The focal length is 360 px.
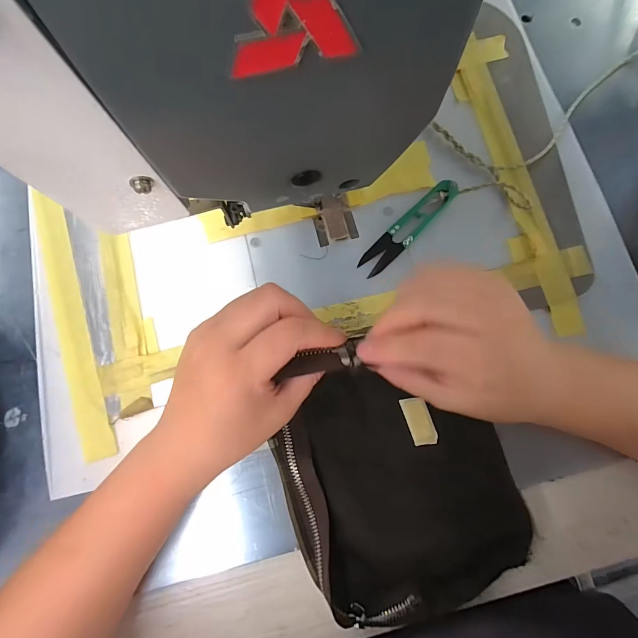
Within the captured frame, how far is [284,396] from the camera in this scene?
20.5 centimetres

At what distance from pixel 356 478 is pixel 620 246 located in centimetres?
28.5

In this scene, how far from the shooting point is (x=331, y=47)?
95 millimetres

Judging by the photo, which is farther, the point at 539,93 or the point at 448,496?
the point at 539,93

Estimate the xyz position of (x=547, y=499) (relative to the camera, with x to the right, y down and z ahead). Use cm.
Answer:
(17.4, 13.6, 27.5)

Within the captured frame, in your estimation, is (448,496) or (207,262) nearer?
(448,496)

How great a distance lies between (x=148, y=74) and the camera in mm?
106

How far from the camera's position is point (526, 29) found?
32.8 cm

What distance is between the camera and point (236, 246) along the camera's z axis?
300mm

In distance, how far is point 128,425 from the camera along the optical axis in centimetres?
27.5

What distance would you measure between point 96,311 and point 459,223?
0.995ft

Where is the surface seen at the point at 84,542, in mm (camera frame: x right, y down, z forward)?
(-130, 123, 204)

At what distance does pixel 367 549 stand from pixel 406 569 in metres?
0.03

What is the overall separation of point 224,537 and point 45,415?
425 millimetres

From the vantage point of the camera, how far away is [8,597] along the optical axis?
0.21 metres

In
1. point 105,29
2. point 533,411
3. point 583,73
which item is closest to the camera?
point 105,29

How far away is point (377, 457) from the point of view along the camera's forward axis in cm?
26.7

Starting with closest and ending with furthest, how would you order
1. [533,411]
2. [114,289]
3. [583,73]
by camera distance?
[533,411] → [114,289] → [583,73]

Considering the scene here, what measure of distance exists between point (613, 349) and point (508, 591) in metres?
0.20

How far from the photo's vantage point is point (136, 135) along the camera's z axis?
0.377ft

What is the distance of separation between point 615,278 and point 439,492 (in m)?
0.22

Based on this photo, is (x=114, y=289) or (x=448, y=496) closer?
(x=448, y=496)

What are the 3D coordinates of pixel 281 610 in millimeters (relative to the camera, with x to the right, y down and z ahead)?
(-27, 208, 266)
